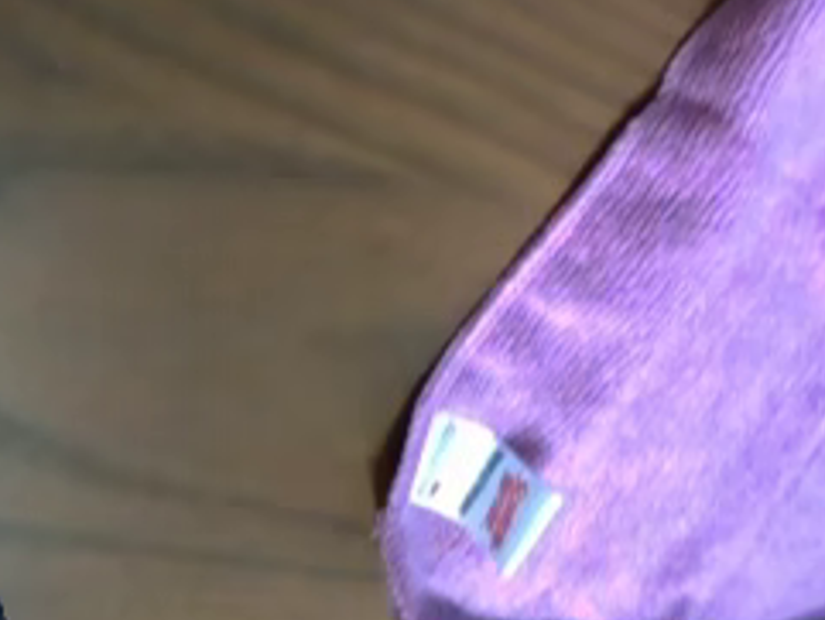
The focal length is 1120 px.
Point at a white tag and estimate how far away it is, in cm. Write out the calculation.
Pixel: (477, 484)
Edges: (455, 518), (508, 450)
Span in pixels = sqrt((508 - 455)^2 + (518 - 450)^2) = 86 px
Real span ≈ 2.0 cm
Distance from the camera = focal length * real span / span in pixels = 1120 * 2.0 / 86 = 26.0 cm
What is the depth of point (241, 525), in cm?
22.4
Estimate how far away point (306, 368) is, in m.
0.216
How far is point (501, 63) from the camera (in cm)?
20.9
